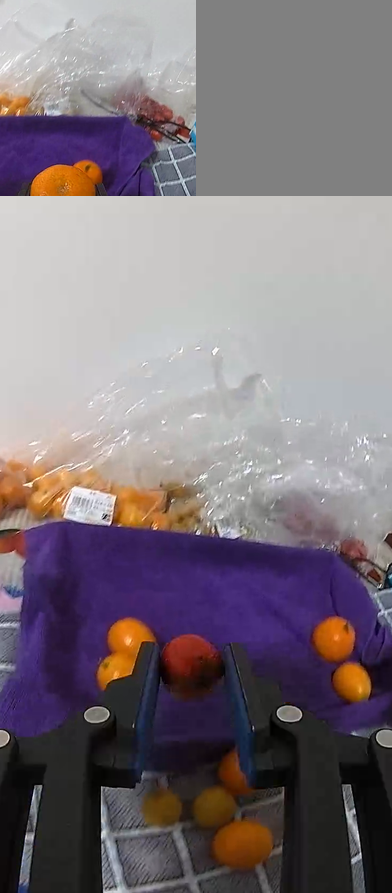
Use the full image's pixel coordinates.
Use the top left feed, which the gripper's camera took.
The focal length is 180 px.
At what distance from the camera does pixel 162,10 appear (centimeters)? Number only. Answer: 40.2
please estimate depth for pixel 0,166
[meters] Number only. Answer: 0.245
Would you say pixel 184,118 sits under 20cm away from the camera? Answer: nope
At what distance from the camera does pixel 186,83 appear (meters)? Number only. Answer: 0.388
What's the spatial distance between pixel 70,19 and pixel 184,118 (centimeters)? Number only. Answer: 33.4
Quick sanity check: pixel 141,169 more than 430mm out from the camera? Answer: nope
